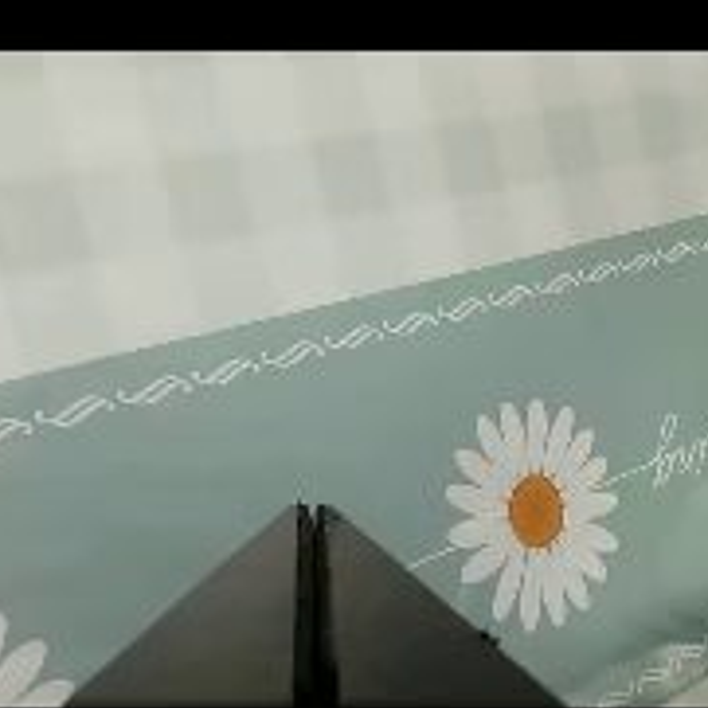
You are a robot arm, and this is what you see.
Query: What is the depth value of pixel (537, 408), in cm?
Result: Maybe 50.5 centimeters.
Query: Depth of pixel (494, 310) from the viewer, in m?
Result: Approximately 0.498 meters.
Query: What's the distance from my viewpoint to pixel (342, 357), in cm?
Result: Looks like 44.3 centimeters.
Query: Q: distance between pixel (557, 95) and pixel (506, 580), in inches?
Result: Estimated: 10.7 inches.
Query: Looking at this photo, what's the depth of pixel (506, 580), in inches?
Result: Roughly 18.8 inches from the viewpoint.
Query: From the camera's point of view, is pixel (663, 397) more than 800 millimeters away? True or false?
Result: False.
